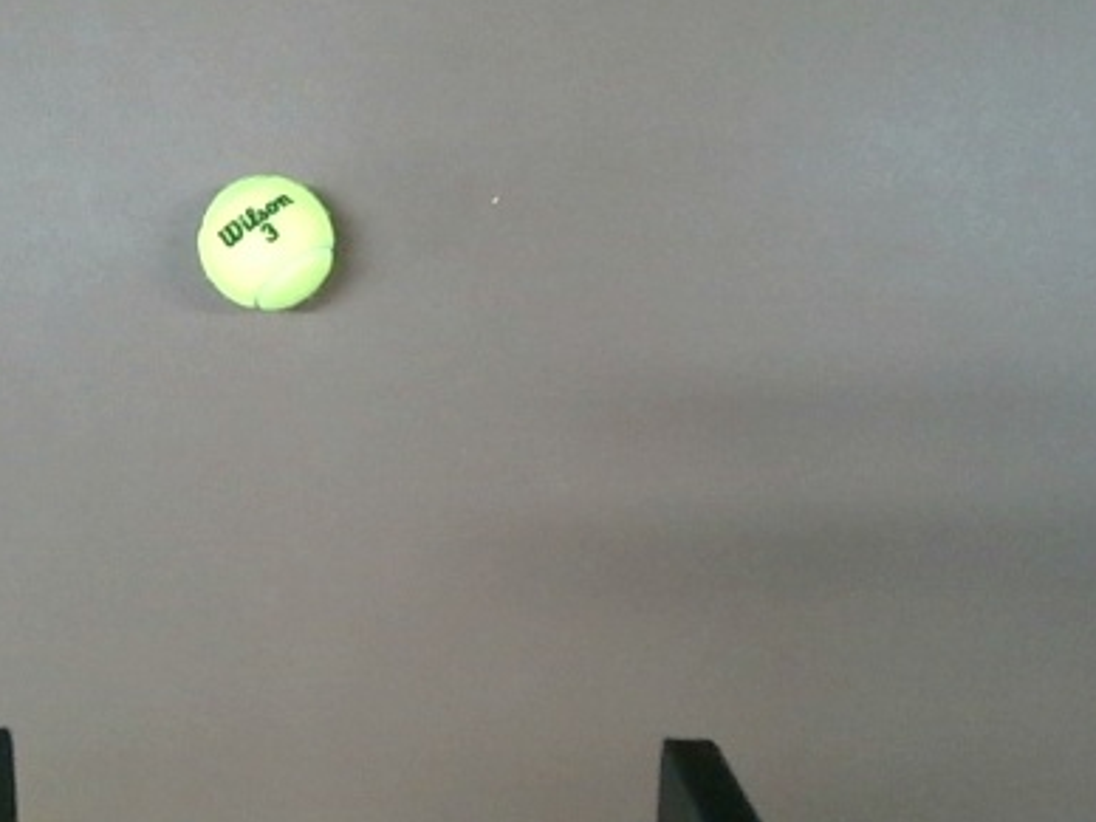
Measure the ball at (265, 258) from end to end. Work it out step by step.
Real size ≈ 6.6 cm
Opposite edges: (265, 176), (265, 309)
Apparent size = 309 - 176 = 133 px
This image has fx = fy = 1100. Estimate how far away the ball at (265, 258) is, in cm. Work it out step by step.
Distance = focal length * real size / apparent size = 1100 * 6.6 / 133 = 54.6 cm
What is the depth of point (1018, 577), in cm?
61.0
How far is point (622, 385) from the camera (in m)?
0.603
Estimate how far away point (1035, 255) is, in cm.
59.3
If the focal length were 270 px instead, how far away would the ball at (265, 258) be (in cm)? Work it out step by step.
Distance = focal length * real size / apparent size = 270 * 6.6 / 133 = 13.4 cm
